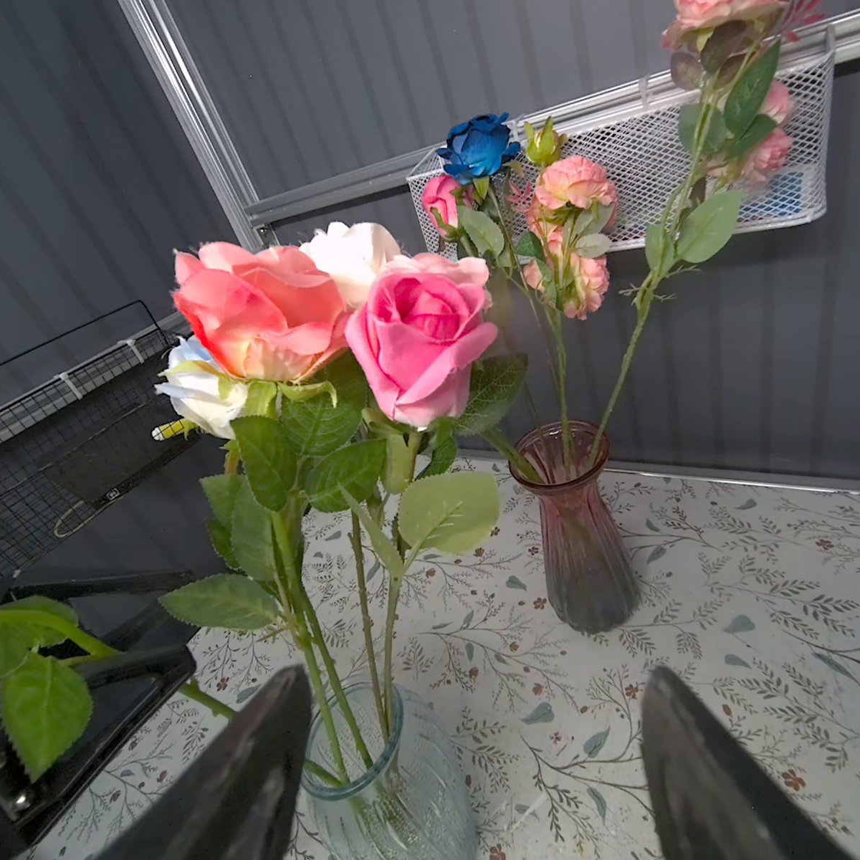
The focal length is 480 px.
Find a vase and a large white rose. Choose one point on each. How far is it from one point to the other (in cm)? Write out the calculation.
Vase: at (593, 583), depth: about 50.1 cm
Large white rose: at (350, 252), depth: about 22.6 cm
Difference across the image: about 29.6 cm
Depth difference = 50.1 - 22.6 = 27.5 cm
Distance = sqrt(difference across the image^2 + depth difference^2) = sqrt(29.6^2 + 27.5^2) = 40.4 cm
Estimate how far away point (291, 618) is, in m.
0.253
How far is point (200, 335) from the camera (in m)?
0.190
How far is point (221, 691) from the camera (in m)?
0.637
